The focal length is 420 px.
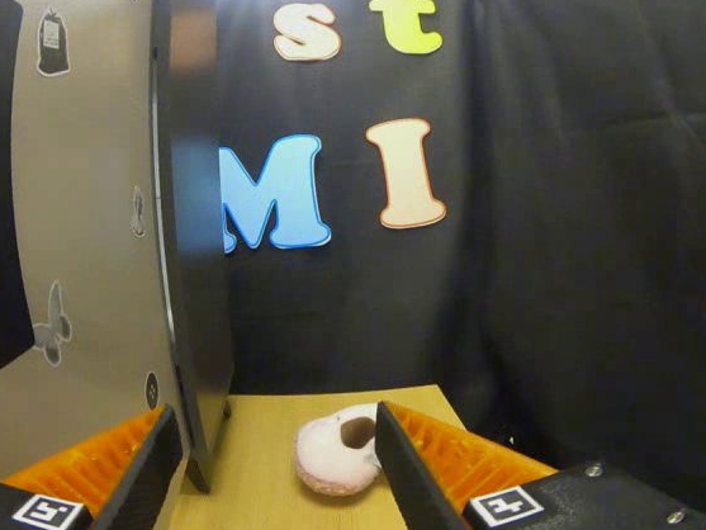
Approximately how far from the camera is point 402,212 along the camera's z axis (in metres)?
0.901

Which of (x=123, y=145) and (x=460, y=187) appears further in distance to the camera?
(x=460, y=187)

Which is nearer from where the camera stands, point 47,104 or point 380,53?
point 47,104

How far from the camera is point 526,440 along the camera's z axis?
77.1 centimetres

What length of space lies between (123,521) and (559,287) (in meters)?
0.811

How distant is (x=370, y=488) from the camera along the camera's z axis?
516 millimetres

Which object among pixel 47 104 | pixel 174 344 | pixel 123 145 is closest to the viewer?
pixel 47 104

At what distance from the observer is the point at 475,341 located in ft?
3.073

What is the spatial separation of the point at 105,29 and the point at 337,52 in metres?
0.784

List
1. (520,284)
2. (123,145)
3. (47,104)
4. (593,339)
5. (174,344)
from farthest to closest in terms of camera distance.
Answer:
(520,284) > (593,339) > (174,344) > (123,145) > (47,104)

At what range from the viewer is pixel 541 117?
76.5 cm

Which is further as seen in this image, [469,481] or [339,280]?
[339,280]

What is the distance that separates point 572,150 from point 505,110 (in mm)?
229

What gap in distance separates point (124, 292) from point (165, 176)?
5.50 inches

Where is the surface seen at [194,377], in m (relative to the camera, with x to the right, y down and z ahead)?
(-0.167, 0.143, 0.404)

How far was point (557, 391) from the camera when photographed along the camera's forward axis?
2.309ft

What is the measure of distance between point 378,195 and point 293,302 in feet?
1.080

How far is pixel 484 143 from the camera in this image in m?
0.912

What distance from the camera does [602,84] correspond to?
610 mm

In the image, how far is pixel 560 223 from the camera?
0.738 m

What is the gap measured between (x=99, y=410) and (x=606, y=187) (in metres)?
0.814

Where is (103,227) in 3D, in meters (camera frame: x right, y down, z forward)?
(-0.170, -0.027, 0.239)

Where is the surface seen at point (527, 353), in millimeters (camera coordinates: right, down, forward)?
(374, 213, 787)
